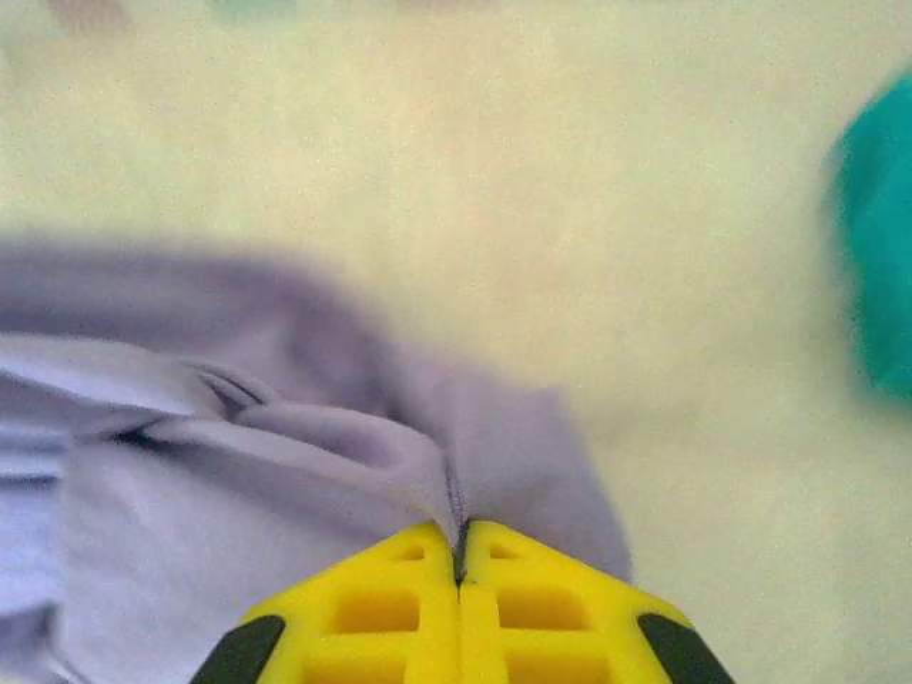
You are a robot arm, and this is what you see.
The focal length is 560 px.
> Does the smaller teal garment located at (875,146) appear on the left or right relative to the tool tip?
Right
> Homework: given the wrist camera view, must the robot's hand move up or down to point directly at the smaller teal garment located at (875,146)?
Up
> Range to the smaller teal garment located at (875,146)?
~0.251 metres
